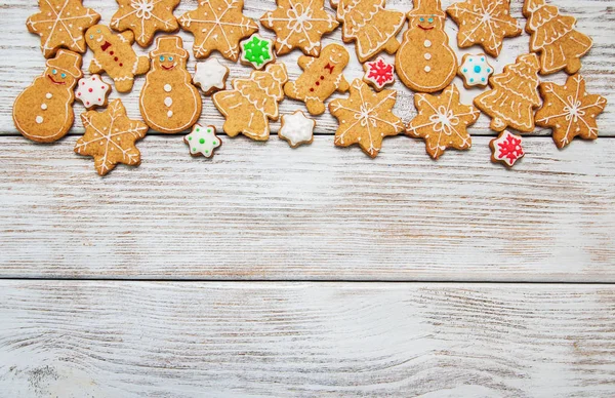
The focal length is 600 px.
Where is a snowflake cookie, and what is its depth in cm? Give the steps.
Location: (570, 110)
Edge pixels: (548, 83), (591, 138)
Size in the image = √((591 - 548)² + (138 - 83)²) = 70 px
Physical size ≈ 6.9 cm
Depth = focal length · physical size / size in the image = 600 · 6.9 / 70 = 59.1 cm
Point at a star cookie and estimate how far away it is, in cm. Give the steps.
Location: (365, 118)
Edge pixels: (363, 151), (368, 86)
Size in the image = √((368 - 363)² + (151 - 86)²) = 65 px
Physical size ≈ 6.3 cm
Depth = focal length · physical size / size in the image = 600 · 6.3 / 65 = 58.2 cm
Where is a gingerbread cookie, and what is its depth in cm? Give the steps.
Location: (169, 89)
Edge pixels: (167, 36), (171, 133)
Size in the image = √((171 - 167)² + (133 - 36)²) = 97 px
Physical size ≈ 9.4 cm
Depth = focal length · physical size / size in the image = 600 · 9.4 / 97 = 58.1 cm
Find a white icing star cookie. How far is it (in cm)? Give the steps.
Location: (202, 141)
Edge pixels: (183, 140), (221, 142)
Size in the image = √((221 - 183)² + (142 - 140)²) = 38 px
Physical size ≈ 3.6 cm
Depth = focal length · physical size / size in the image = 600 · 3.6 / 38 = 56.8 cm
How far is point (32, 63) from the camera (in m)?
0.596
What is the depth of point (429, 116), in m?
0.583
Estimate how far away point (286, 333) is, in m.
0.567
